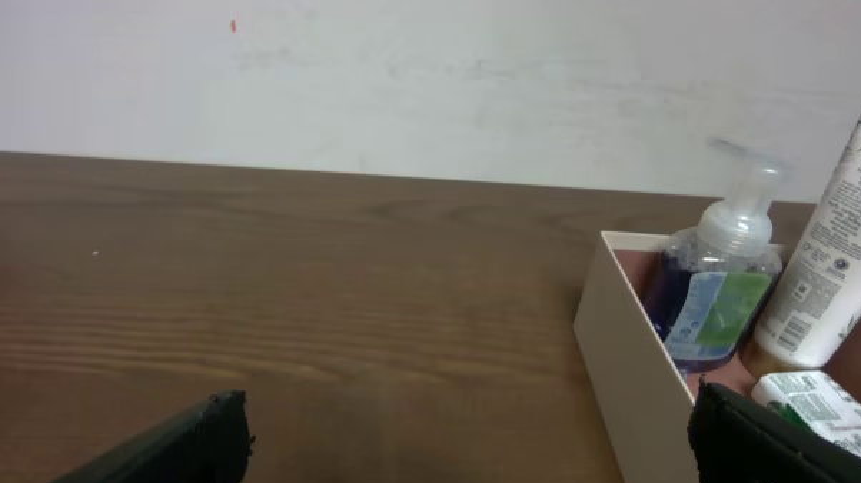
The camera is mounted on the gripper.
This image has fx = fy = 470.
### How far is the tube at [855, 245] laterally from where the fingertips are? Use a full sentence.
Seen from the wrist camera, the tube at [855, 245] is offset from the fingertips by 243mm to the right.

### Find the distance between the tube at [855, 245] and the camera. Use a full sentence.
The photo places the tube at [855, 245] at a depth of 282mm.

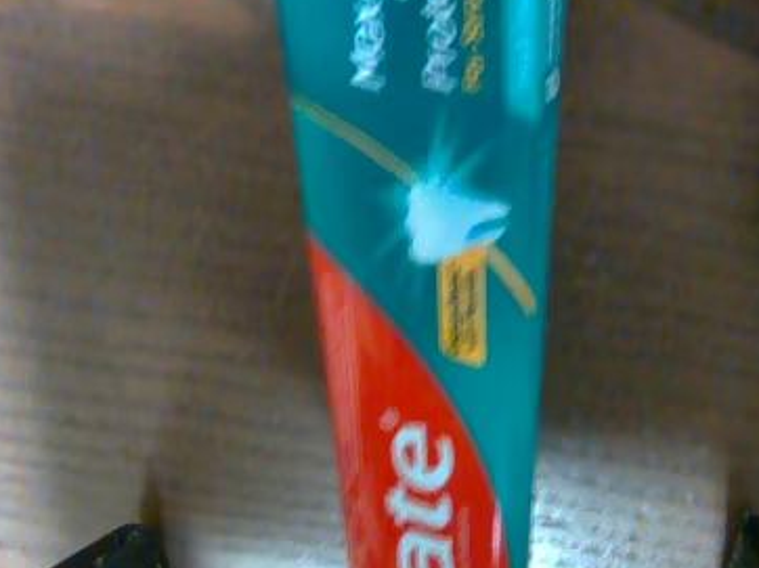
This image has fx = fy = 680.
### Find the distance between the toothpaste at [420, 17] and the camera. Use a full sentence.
The photo places the toothpaste at [420, 17] at a depth of 63mm.

